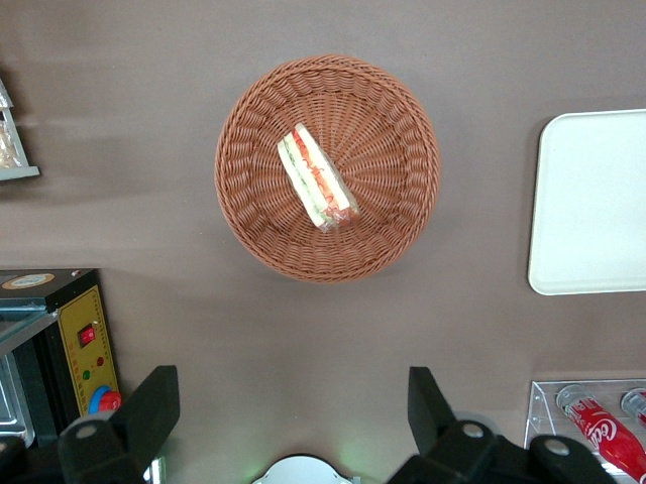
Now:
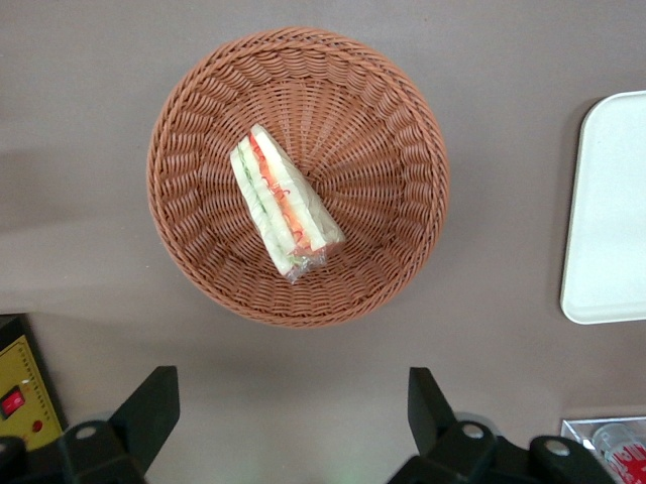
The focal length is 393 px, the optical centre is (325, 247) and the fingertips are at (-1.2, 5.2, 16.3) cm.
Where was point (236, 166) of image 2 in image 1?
[282, 153]
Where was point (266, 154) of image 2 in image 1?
[307, 144]
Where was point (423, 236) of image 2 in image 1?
[419, 212]
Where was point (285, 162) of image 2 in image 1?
[320, 150]
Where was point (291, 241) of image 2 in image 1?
[324, 203]
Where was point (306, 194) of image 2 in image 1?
[335, 173]
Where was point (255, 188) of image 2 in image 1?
[297, 167]
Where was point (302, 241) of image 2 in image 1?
[333, 203]
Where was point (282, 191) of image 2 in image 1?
[318, 169]
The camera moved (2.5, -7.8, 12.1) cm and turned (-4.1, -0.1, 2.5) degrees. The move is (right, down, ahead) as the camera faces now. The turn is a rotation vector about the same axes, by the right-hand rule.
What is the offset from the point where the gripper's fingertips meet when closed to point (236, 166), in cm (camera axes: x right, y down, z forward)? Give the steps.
In image 1: (282, 153)
Lens distortion: small
Without the rotation = (282, 153) rotated by (4.1, 0.1, -2.5) degrees = (277, 125)
Disparity in x = 277 - 236 = 41 px
Pixels from centre = 277 - 325 = -48 px
Depth = (focal length * move right - pixels from centre * move ahead) / disparity = (393 * 2.5 - (-48) * 12.1) / 41 = (982.5 - (-580.8)) / 41 = 1563.3 / 41 = 38.1 cm
Right of the camera = (x - centre x) * depth / focal length = (236 - 325) * 38.1 / 393 = -8.6 cm
Down from the camera = (y - centre y) * depth / focal length = (166 - 247) * 38.1 / 393 = -7.9 cm
Offset = (right, down, depth) - fingertips = (-8.6, -7.9, 38.1) - (-1.2, 5.2, 16.3) = (-7.4, -13.1, 21.8) cm
If I closed now, would that point be between the fingertips? no
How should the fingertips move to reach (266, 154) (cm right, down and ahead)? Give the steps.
In image 1: (307, 144)
Lens distortion: small
Without the rotation = (307, 144) rotated by (4.1, 0.1, -2.5) degrees = (302, 114)
Disparity in y = 114 - 154 = -40 px
Pixels from centre = 114 - 247 = -133 px
Depth = (focal length * move down - pixels from centre * move ahead) / disparity = (393 * (-7.8) - (-133) * 12.1) / (-40) = (-3065.4 - (-1609.3)) / (-40) = -1456.1 / (-40) = 36.4 cm
Right of the camera = (x - centre x) * depth / focal length = (266 - 325) * 36.4 / 393 = -5.5 cm
Down from the camera = (y - centre y) * depth / focal length = (154 - 247) * 36.4 / 393 = -8.6 cm
Offset = (right, down, depth) - fingertips = (-5.5, -8.6, 36.4) - (-1.2, 5.2, 16.3) = (-4.3, -13.8, 20.1) cm
If I closed now, would that point be between the fingertips? no
